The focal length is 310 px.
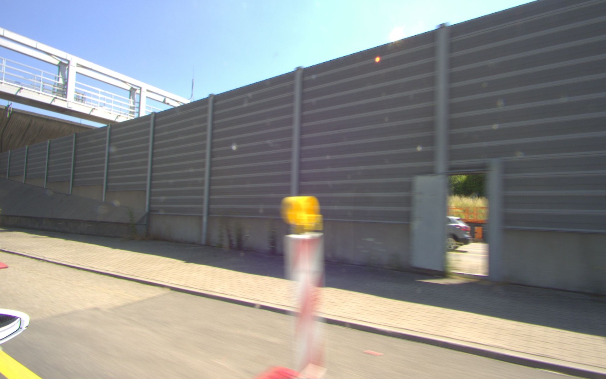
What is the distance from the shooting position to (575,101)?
18.4ft

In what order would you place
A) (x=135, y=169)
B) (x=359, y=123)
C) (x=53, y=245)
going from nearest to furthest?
(x=359, y=123) → (x=53, y=245) → (x=135, y=169)

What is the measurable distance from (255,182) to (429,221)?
5557mm

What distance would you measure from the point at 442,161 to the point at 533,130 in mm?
1666

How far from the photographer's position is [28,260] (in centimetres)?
812

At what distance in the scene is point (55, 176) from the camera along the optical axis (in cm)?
1976

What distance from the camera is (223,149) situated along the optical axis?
11027 mm

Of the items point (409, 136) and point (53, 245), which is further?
point (53, 245)

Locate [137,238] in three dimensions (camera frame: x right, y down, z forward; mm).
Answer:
(-6842, 1729, 12767)

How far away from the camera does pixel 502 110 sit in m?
6.26

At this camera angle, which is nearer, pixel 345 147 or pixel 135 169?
pixel 345 147

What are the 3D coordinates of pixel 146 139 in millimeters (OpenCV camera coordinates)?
(-7125, -2439, 14122)

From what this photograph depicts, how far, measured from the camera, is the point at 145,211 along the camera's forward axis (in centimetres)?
1368

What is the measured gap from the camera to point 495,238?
6.12 m

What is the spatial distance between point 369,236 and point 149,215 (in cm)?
1014

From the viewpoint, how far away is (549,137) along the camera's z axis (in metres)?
5.81

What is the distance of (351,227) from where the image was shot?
25.9 ft

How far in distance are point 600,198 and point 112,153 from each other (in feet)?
59.9

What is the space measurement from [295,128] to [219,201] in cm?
392

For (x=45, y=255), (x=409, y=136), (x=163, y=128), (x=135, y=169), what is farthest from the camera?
(x=135, y=169)

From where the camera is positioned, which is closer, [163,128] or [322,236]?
[322,236]

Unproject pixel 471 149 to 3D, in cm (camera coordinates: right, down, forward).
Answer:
(354, -92, 653)

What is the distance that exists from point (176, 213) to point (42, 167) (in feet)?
49.5
